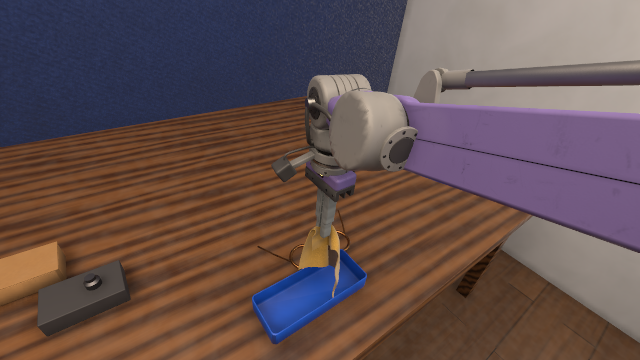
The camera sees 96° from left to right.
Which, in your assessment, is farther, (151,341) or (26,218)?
(26,218)

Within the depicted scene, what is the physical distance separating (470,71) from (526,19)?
157.7cm

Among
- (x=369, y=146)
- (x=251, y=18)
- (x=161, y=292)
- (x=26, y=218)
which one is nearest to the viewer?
(x=369, y=146)

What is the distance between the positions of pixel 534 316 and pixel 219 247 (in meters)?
1.642

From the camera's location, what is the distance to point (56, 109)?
43.97 inches

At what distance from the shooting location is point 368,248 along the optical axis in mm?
794

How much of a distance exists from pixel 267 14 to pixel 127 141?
86.6 centimetres

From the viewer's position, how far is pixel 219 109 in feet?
4.936

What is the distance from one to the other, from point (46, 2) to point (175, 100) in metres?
0.507

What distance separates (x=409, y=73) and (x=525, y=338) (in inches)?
66.07

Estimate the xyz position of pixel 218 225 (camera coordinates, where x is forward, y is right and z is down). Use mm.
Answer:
(817, -288, 129)

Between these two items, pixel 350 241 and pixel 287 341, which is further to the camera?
pixel 350 241

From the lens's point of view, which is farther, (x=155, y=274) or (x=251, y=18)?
(x=251, y=18)

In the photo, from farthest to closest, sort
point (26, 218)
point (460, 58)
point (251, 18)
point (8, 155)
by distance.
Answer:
1. point (460, 58)
2. point (251, 18)
3. point (8, 155)
4. point (26, 218)

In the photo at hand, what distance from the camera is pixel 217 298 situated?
63.9cm

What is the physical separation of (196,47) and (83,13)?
0.393 metres

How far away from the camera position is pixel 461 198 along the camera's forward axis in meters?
1.018

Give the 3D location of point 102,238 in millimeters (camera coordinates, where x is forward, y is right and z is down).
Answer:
(746, -563, 151)

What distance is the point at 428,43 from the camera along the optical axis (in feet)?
6.060

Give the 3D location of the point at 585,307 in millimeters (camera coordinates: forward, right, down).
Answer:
(1557, 1434, 689)

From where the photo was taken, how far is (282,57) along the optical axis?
1564 millimetres

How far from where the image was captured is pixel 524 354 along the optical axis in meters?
1.327

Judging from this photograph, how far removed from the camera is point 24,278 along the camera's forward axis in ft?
1.932
